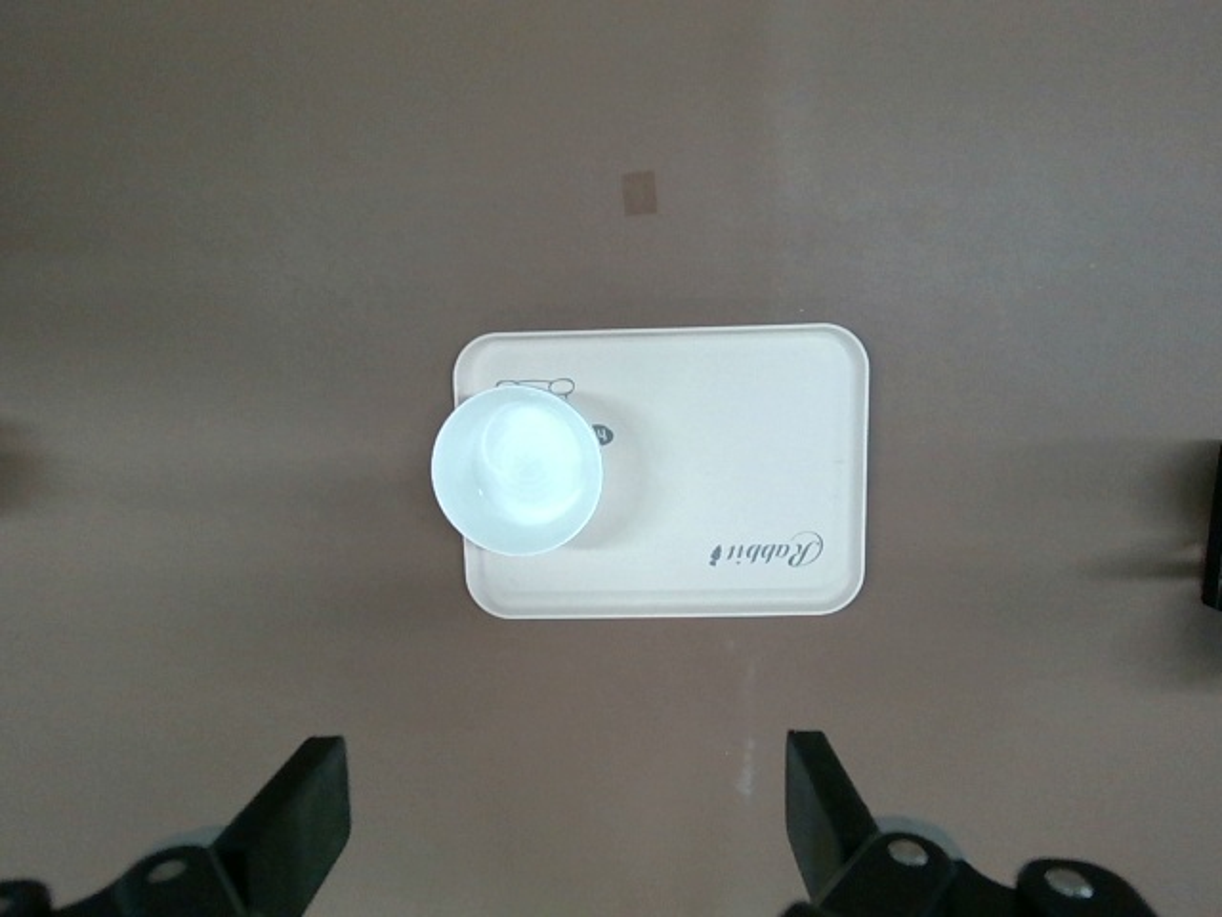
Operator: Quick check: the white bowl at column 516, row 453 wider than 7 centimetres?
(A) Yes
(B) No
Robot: (A)
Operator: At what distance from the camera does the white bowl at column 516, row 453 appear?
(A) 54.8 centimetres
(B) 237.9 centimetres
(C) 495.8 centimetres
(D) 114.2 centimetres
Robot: (A)
